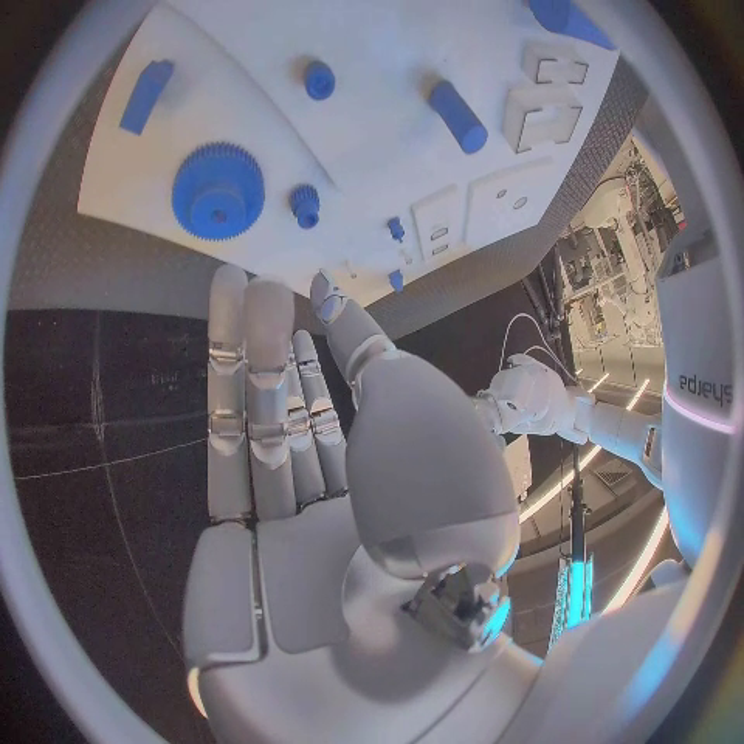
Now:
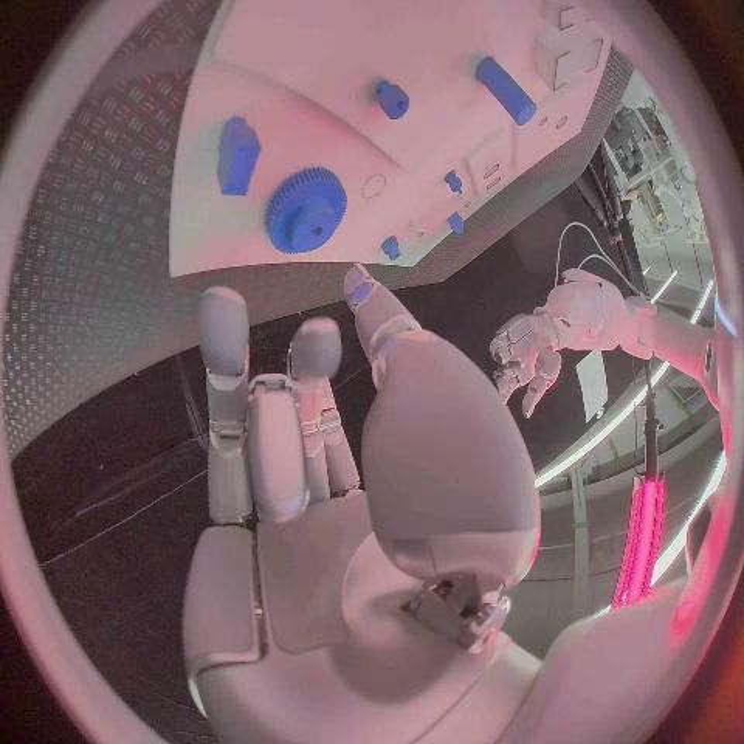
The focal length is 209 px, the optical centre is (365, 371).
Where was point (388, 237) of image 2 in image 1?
[316, 269]
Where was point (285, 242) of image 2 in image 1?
[185, 216]
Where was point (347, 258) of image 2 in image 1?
[267, 276]
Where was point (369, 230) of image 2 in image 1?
[294, 251]
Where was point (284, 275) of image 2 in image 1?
[192, 266]
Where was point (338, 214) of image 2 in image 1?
[252, 210]
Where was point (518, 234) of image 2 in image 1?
[460, 318]
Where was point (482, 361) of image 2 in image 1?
hidden
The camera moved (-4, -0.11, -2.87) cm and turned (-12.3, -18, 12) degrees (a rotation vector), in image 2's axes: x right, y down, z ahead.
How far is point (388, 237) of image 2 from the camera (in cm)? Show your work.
Match in image 1: (316, 269)
Lens distortion: too large to triangulate
Depth by eye ≈ 24.3 cm
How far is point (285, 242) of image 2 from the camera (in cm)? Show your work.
Match in image 1: (185, 216)
Lens distortion: too large to triangulate
Depth by eye ≈ 13.5 cm
